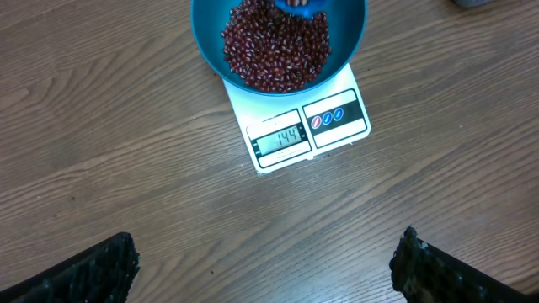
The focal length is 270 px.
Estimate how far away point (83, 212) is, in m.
0.357
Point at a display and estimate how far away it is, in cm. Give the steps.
Location: (285, 138)
Edges: (259, 147), (298, 133)
Size in the image = √((298 − 259)² + (147 − 133)²) = 41 px
True size ≈ 5.2 cm
Depth = focal length × true size ÷ size in the image = 270 × 5.2 ÷ 41 = 34.2 cm
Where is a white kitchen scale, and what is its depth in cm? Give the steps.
Location: (301, 124)
Edges: (241, 128), (358, 89)
Size in the image = √((358 − 241)² + (128 − 89)²) = 123 px
True size ≈ 15.2 cm
Depth = focal length × true size ÷ size in the image = 270 × 15.2 ÷ 123 = 33.4 cm
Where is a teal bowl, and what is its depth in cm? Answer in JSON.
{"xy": [349, 18], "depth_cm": 28.7}
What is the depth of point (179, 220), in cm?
35.5
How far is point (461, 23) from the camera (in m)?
0.357
